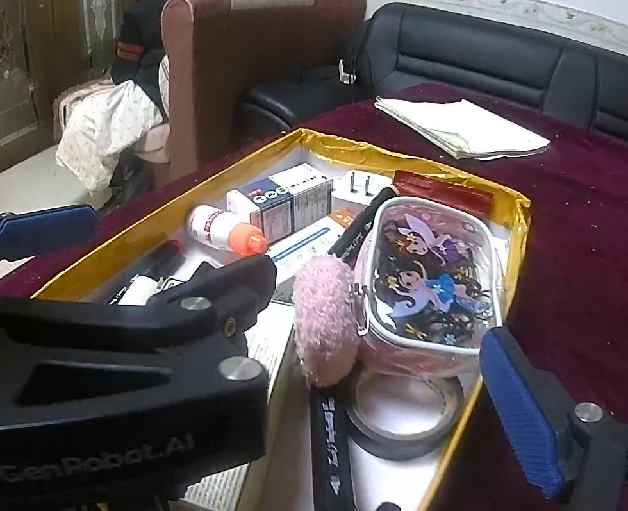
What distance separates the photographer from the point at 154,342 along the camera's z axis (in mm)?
75

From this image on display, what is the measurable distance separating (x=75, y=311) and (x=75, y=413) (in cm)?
2.6

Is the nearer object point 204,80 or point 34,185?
point 204,80

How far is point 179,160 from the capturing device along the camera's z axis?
1.456 metres

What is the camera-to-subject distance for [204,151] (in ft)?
4.514

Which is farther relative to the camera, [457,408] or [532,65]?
[532,65]

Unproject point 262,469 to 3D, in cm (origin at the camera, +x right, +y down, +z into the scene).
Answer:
(-2.4, 9.2, 15.1)

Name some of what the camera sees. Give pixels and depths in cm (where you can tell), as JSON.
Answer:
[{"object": "tape ring", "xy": [407, 413]}, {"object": "cartoon pouch", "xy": [427, 284], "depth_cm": 18.2}, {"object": "long marker", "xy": [334, 477], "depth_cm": 13.2}]

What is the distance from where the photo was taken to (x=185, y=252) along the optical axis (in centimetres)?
28.1

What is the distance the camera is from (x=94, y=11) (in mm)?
2221

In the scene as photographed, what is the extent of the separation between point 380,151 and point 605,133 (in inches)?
49.41

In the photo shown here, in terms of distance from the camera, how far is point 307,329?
0.156m

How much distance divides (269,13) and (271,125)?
1.412 ft

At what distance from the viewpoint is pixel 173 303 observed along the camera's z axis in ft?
0.278

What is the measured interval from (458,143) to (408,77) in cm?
118.0

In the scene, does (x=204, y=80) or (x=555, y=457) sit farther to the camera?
(x=204, y=80)

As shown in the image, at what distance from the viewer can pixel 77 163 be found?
1523 millimetres

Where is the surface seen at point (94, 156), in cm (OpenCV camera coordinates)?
(-97.3, -40.8, 149.4)
